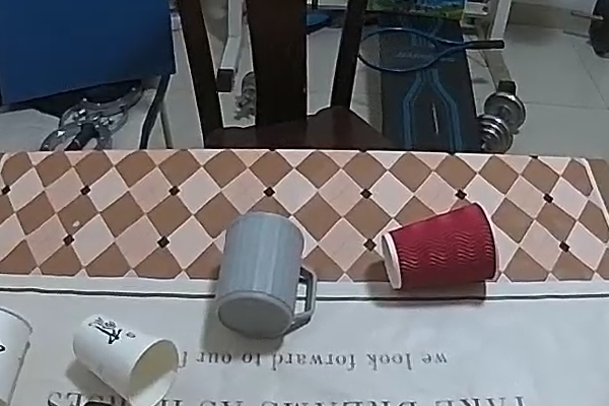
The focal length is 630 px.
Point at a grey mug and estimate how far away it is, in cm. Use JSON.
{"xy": [259, 274], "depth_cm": 57.4}
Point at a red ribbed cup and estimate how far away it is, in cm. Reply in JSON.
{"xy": [440, 251], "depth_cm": 63.7}
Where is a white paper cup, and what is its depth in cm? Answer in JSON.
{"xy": [135, 361], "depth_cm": 50.3}
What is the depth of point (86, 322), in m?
0.540
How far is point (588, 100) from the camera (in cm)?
226.8
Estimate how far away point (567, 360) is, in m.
0.636
